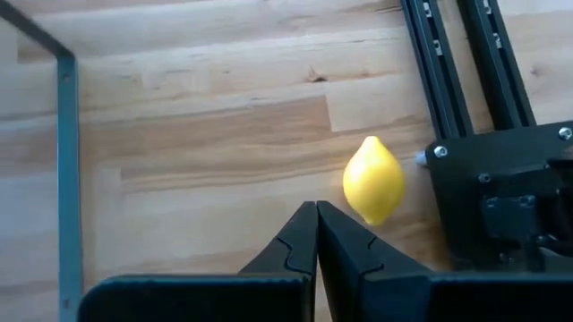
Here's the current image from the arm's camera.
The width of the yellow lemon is 4.8 centimetres.
